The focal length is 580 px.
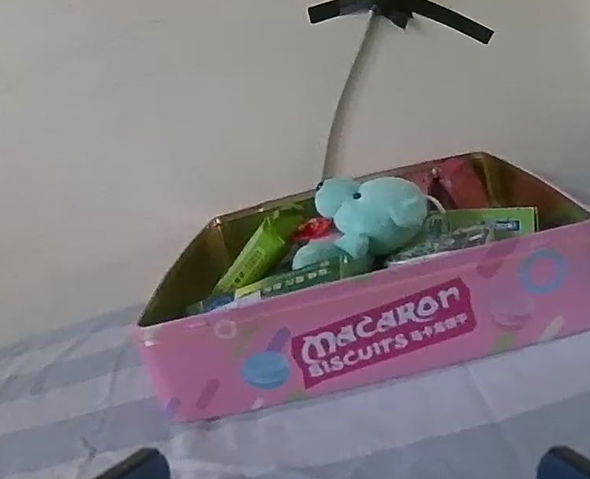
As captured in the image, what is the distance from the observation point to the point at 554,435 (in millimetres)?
254

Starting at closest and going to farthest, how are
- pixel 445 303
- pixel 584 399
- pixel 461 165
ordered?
1. pixel 584 399
2. pixel 445 303
3. pixel 461 165

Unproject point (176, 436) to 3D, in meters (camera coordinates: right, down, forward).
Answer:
(-0.078, 0.124, 0.352)

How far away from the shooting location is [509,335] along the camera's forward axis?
1.094 ft

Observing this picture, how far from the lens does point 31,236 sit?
2.006ft

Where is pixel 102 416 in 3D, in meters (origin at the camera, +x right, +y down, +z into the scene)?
(-0.147, 0.128, 0.403)

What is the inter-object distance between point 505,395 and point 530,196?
0.747 ft

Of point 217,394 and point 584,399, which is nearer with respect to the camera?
point 584,399

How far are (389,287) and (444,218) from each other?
13.4cm

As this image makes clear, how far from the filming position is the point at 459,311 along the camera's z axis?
1.084 ft

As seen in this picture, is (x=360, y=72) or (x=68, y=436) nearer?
(x=68, y=436)

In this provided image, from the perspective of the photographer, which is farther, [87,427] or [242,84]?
[242,84]

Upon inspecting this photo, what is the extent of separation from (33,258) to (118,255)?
0.105 meters

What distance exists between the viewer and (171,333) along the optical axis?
346 mm

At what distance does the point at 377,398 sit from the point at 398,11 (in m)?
0.417

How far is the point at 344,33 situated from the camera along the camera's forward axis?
1.904 ft

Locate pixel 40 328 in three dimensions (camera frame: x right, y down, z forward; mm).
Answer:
(-306, 97, 640)

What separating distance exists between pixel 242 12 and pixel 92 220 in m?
0.272

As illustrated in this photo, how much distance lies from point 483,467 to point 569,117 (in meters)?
0.502

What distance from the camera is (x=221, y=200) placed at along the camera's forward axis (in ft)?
2.028

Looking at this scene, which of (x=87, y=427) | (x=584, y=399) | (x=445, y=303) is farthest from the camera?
(x=87, y=427)

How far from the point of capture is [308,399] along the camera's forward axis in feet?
1.154

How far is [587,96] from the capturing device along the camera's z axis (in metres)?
0.611
